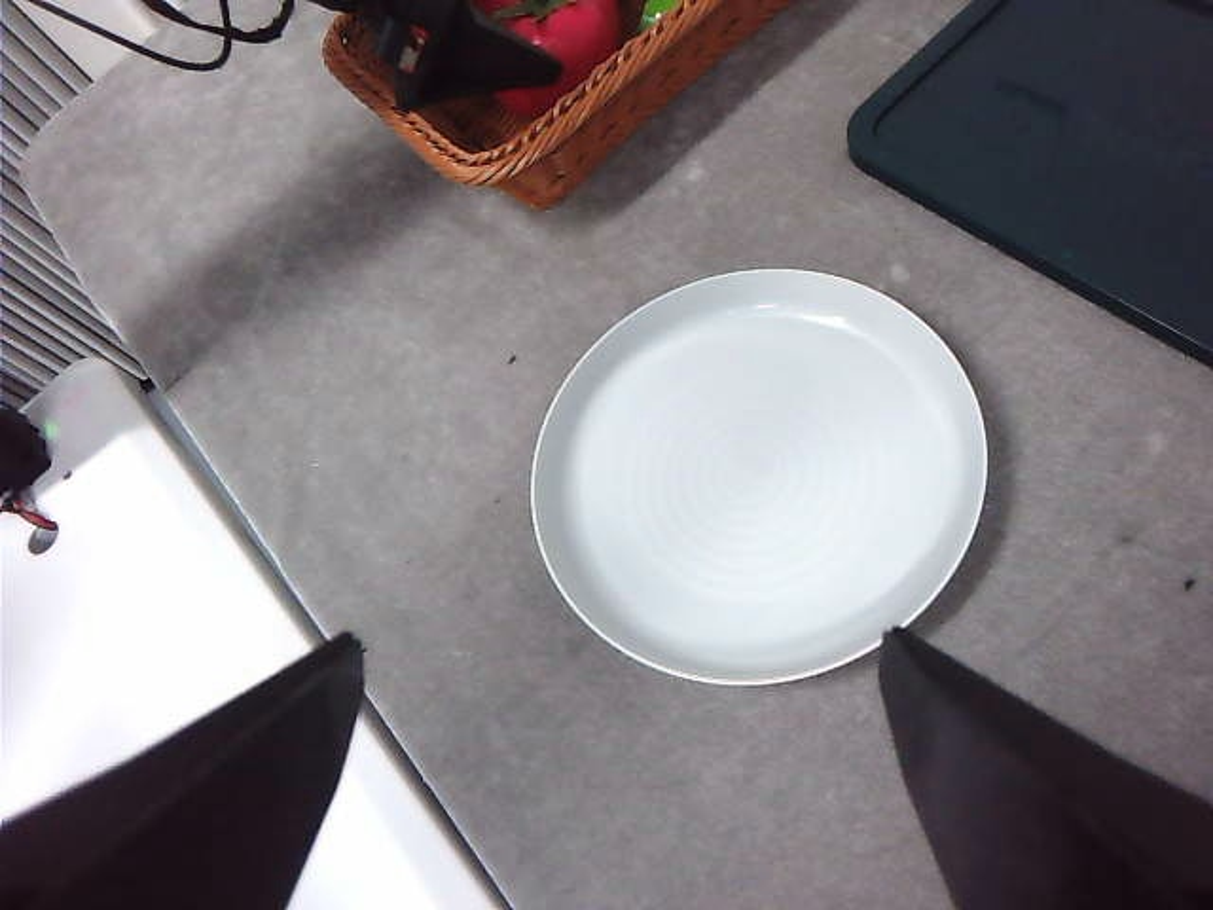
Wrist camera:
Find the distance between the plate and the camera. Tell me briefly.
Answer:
The plate sits about 361 millimetres away.
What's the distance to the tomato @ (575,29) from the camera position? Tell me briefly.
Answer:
That's 434 millimetres.
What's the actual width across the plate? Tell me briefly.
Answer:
It measures about 184 millimetres.
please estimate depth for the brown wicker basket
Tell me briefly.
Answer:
The brown wicker basket sits about 429 millimetres away.
